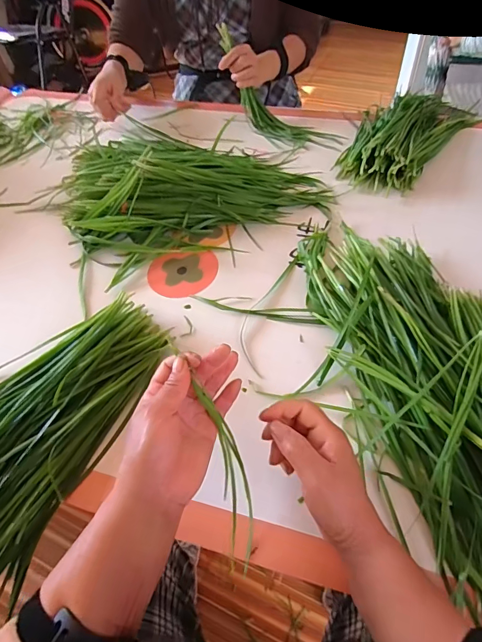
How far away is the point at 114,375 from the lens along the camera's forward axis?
1.382 feet

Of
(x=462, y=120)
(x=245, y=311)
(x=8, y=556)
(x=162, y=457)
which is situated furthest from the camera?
(x=462, y=120)

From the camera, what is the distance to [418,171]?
61.9 cm

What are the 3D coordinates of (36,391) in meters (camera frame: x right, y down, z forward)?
(-0.210, 0.072, 0.406)

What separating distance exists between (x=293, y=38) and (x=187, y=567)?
1008mm

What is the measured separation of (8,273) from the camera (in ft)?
1.812

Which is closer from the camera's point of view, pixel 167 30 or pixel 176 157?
pixel 176 157

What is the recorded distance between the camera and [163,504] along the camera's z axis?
28.4 centimetres

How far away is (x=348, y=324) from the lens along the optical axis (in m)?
0.430

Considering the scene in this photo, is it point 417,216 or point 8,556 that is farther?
point 417,216

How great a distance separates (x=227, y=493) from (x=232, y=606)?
0.750 m

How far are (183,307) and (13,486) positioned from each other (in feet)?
0.843

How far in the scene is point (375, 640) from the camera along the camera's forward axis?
0.929 feet

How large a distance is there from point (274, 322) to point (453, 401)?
203 millimetres

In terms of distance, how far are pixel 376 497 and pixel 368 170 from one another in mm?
468

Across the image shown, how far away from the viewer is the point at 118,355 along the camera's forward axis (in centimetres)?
43.2

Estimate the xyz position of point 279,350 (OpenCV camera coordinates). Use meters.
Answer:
(0.044, 0.034, 0.456)

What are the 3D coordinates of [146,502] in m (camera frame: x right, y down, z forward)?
(-0.067, 0.129, 0.282)

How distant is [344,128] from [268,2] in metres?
0.329

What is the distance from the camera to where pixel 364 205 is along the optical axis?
595mm

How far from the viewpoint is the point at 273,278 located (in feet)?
1.704

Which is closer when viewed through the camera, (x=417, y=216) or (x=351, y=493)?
(x=351, y=493)

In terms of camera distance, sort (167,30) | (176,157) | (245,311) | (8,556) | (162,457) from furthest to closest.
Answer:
(167,30)
(176,157)
(245,311)
(8,556)
(162,457)
